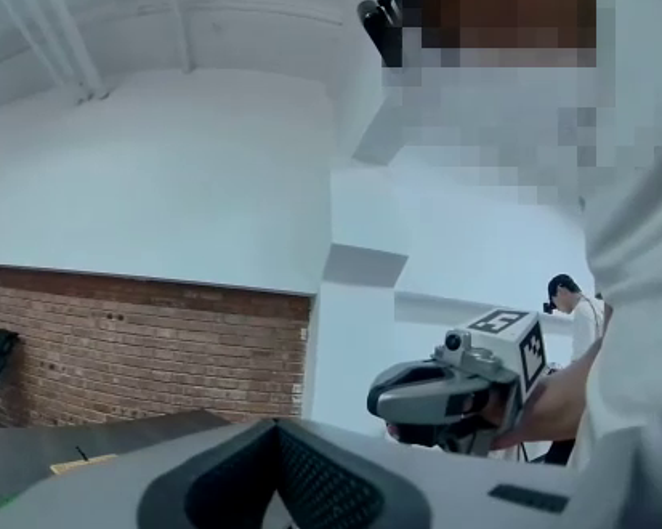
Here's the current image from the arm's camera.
I need to know which of point (246,382) and point (130,436) is farther from the camera.
Point (246,382), I'd say.
what's the real distance point (153,111) to point (329,379)
Report lengths in inches. A rough figure will do.
Around 78 in, point to point.
What's the difference between how far point (153,111) is and how far point (85,441) is from the camera in inches? A rough figure will do.
33 in behind.
What distance separates point (329,379) from the camera in inches? A rough figure will do.
Looks like 42 in.
Which one is more distant from the lens: point (473,217) or point (298,226)?
Point (473,217) sits farther back.
how far point (473,217) from point (85,441)
Report lengths in inches. A rough figure will do.
Roughly 98 in.
